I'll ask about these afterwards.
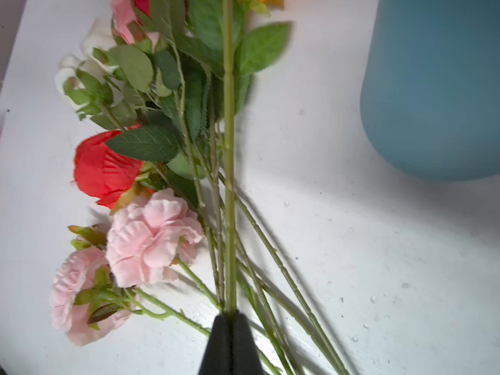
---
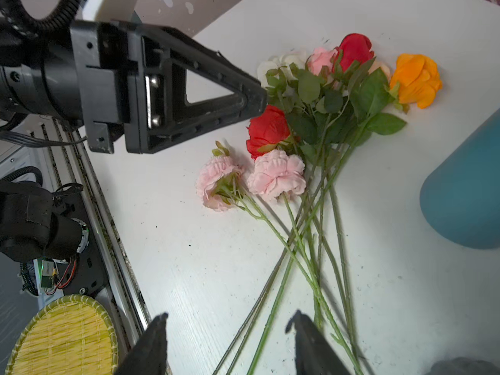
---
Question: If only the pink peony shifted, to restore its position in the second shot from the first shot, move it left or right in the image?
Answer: Right.

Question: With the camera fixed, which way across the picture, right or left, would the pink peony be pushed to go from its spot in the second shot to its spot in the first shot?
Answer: Left.

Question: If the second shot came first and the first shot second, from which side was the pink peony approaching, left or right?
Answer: Right.

